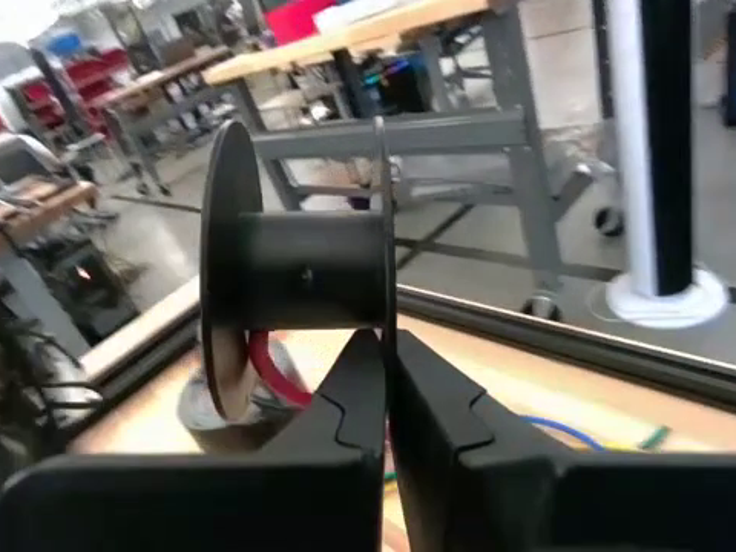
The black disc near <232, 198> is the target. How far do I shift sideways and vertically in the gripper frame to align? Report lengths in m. left: 0.035 meters; up: 0.030 meters
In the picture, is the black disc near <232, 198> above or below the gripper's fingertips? above
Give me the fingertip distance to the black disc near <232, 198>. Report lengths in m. approx. 0.052 meters
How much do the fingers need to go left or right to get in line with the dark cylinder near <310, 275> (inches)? left: 0.6 inches
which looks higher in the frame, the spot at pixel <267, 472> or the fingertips the fingertips
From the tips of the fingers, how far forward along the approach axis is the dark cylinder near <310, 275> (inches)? approx. 0.6 inches
